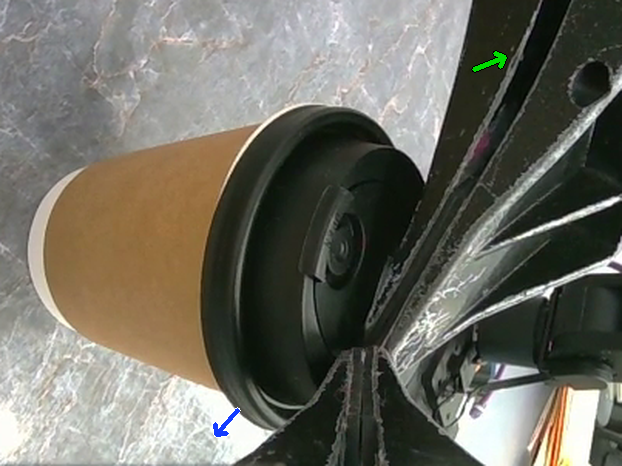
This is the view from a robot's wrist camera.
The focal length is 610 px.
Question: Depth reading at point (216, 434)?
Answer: 26.9 centimeters

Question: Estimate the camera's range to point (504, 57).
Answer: 13.8 centimeters

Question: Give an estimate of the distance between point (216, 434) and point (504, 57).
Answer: 20.4 centimeters

